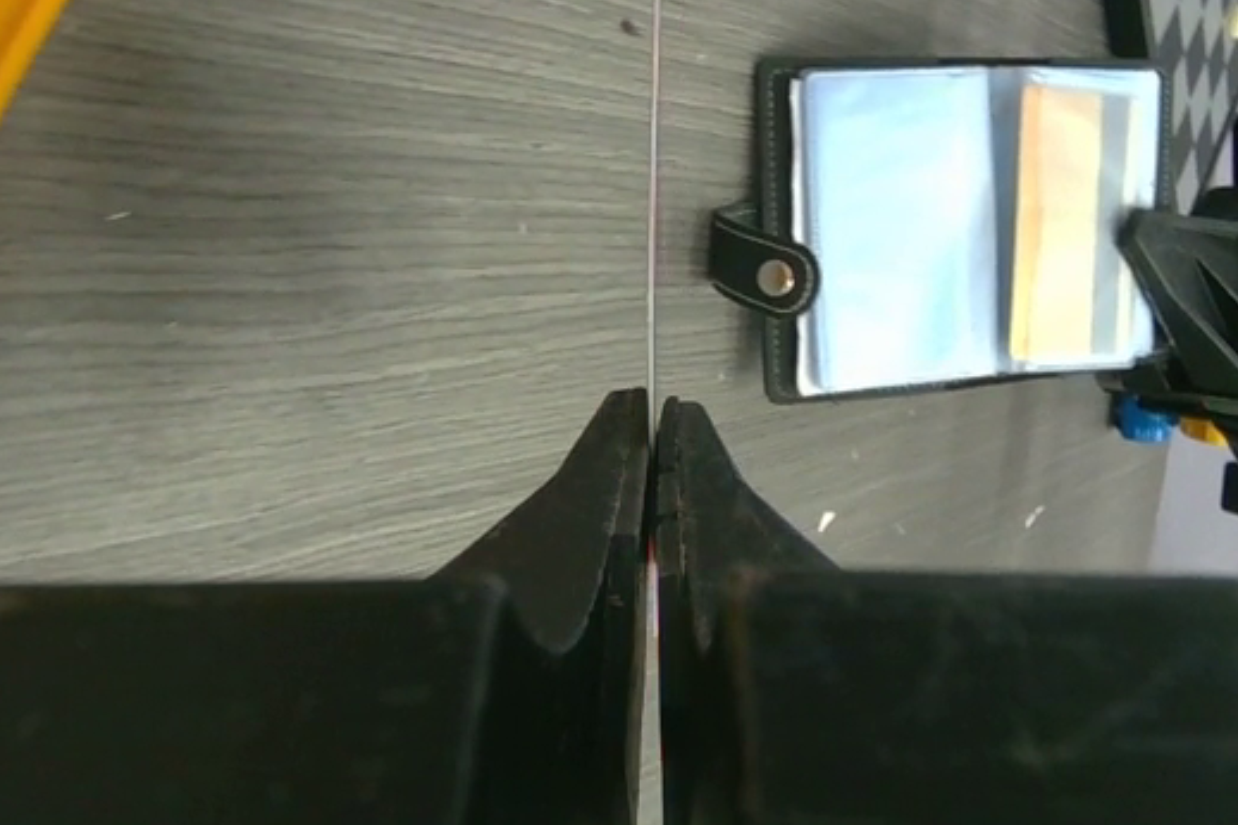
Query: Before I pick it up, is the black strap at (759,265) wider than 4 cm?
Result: no
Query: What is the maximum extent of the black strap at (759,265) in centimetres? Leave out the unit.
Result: 3.5
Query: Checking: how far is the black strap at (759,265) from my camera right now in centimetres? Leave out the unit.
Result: 29.3
